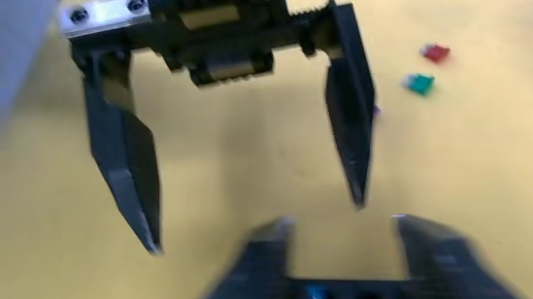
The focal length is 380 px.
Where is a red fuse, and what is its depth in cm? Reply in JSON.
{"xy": [434, 51], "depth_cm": 28.4}
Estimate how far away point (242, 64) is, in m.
0.17
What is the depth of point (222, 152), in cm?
21.3
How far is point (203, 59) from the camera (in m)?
0.16
